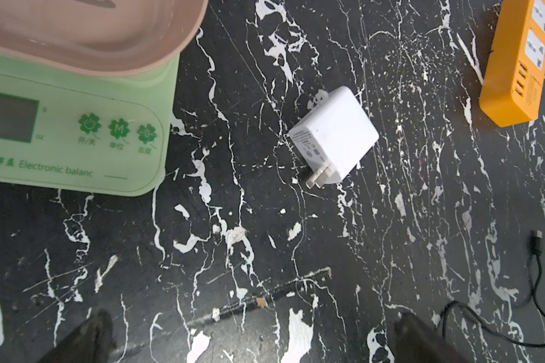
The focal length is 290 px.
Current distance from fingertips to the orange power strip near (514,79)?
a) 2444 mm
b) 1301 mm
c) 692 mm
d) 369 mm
d
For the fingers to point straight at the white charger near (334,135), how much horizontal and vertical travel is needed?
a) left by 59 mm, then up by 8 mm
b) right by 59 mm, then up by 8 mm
b
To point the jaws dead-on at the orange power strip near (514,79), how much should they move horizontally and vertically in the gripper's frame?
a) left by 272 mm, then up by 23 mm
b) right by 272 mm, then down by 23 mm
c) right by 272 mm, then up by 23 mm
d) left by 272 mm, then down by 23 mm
c
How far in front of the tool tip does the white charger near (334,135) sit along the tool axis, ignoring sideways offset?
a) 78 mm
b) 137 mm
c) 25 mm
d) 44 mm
b
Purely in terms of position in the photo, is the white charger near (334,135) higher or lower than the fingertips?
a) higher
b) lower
a
